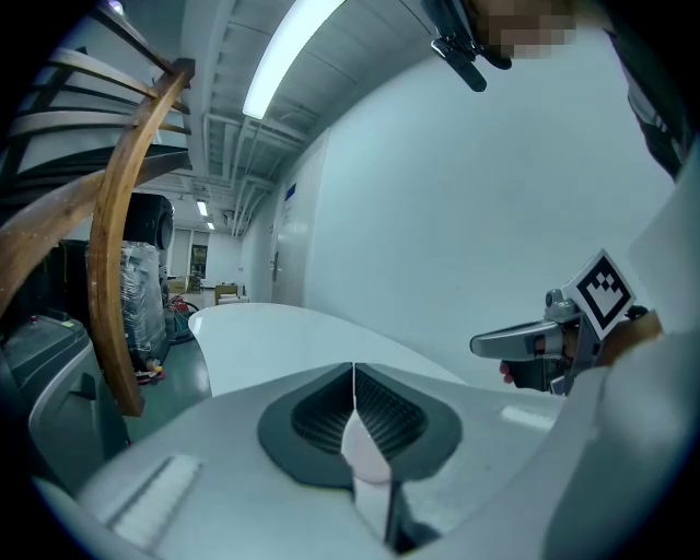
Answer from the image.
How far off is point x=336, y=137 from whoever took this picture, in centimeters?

around 93.2 centimeters

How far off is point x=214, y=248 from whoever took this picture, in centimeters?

around 315.4 centimeters

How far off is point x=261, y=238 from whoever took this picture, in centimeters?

around 239.0 centimeters

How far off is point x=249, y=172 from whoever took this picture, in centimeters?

around 188.5 centimeters

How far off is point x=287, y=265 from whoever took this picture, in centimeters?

around 142.0 centimeters

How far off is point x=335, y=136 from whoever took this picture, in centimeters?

around 94.5 centimeters

